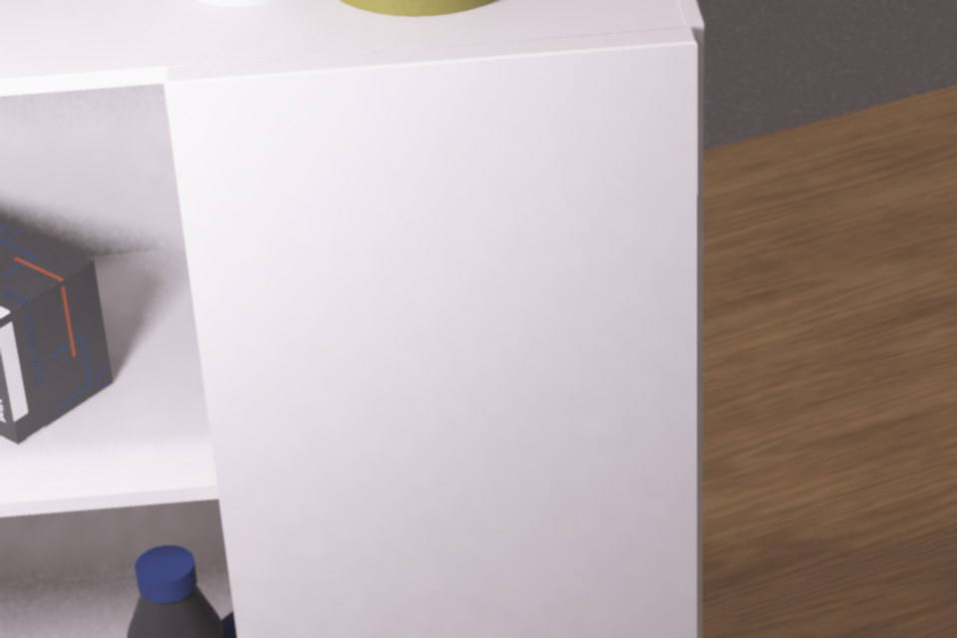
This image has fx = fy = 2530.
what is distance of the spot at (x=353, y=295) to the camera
The distance from the camera to the spot at (x=353, y=295) is 112.1cm.
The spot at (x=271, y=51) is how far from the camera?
The spot at (x=271, y=51) sits 107.5cm from the camera.
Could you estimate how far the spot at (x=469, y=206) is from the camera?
The distance between the lens and the spot at (x=469, y=206) is 110.0cm.
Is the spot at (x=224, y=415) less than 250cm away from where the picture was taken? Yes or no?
yes
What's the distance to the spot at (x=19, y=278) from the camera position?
Along the camera's viewing axis, the spot at (x=19, y=278) is 121.3cm out.
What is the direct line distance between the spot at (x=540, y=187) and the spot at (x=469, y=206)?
The distance of the spot at (x=540, y=187) from the spot at (x=469, y=206) is about 3.2cm.
